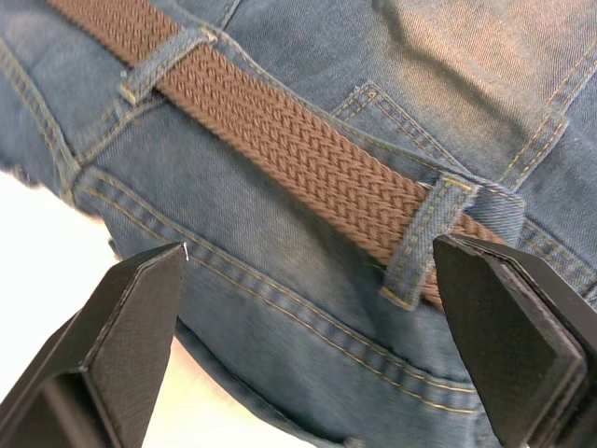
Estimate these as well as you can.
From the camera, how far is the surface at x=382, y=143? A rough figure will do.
The camera is 13 cm from the surface at x=382, y=143.
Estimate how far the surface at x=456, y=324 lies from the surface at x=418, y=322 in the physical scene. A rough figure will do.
Straight line: 3 cm.
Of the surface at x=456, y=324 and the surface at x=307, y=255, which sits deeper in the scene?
The surface at x=307, y=255 is further.
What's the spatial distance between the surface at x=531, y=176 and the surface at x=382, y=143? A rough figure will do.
Around 6 cm, point to point.
